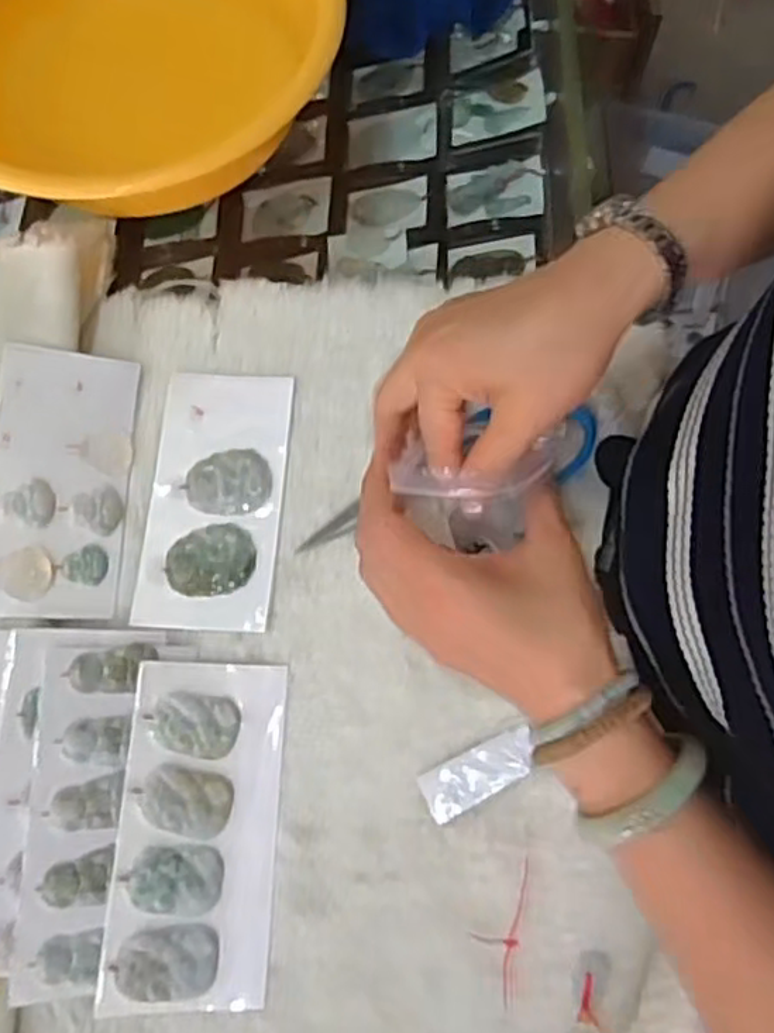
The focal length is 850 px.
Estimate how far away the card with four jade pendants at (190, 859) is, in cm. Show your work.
Endpoints: (205, 663), (179, 1012)
Real size ~ 17.6 cm
Size in pixels = sqrt((205 - 179)**2 + (1012 - 663)**2) = 350 px
Depth = focal length * real size / size in pixels = 850 * 17.6 / 350 = 42.7 cm
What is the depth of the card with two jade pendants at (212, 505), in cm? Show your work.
Endpoints: (234, 375), (196, 633)
Real size ~ 15.4 cm
Size in pixels = sqrt((234 - 196)**2 + (633 - 375)**2) = 261 px
Depth = focal length * real size / size in pixels = 850 * 15.4 / 261 = 50.2 cm
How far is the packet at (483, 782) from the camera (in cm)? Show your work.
Endpoints: (425, 803), (533, 746)
Real size ~ 6.4 cm
Size in pixels = sqrt((533 - 425)**2 + (803 - 746)**2) = 122 px
Depth = focal length * real size / size in pixels = 850 * 6.4 / 122 = 44.6 cm
